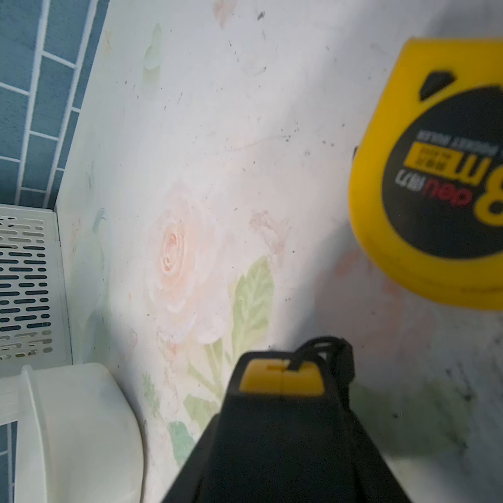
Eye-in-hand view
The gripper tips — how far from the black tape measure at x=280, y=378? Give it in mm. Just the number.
26
